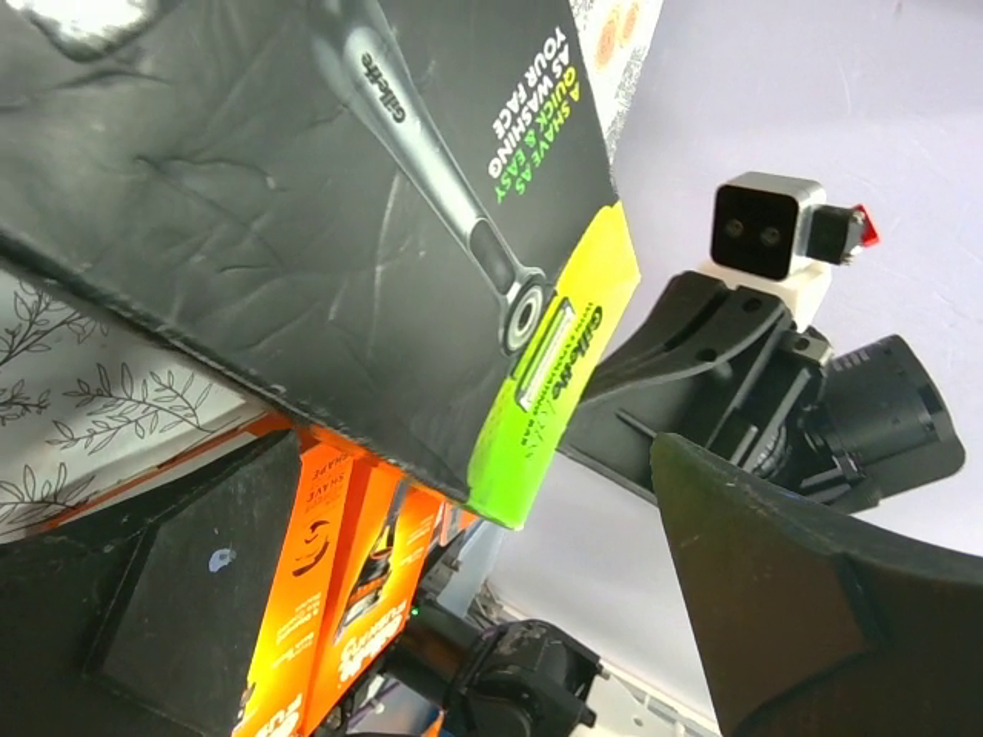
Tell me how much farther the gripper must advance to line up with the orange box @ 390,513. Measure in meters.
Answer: ~0.053 m
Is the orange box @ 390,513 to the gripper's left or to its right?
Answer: left
